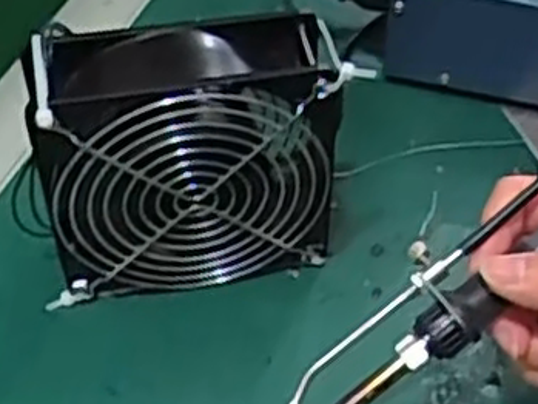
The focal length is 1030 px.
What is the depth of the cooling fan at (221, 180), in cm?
44.4
